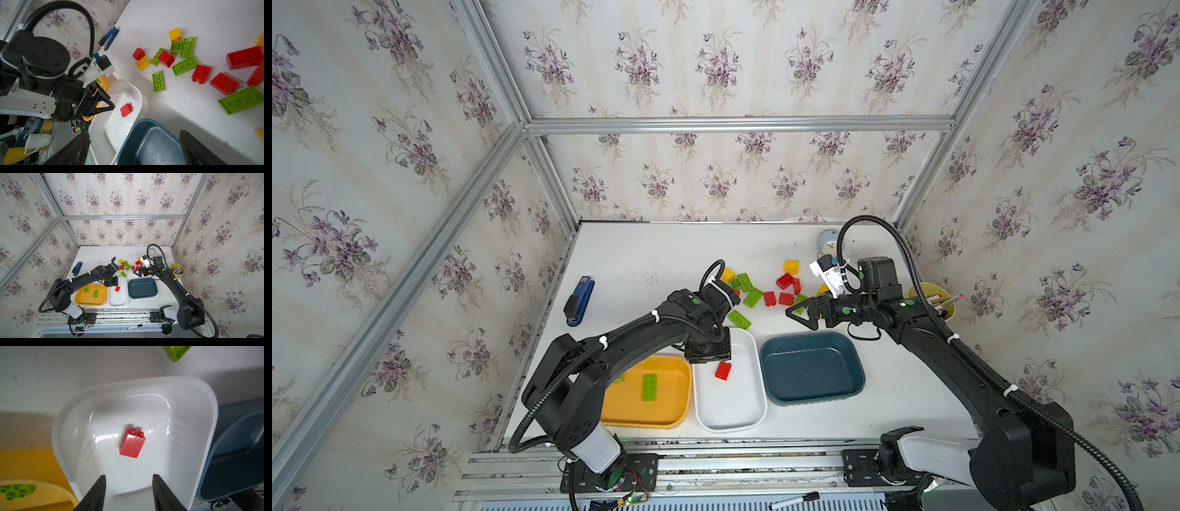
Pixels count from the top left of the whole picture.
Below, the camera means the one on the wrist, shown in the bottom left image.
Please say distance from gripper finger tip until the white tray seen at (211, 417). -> It measures 0.11 m.
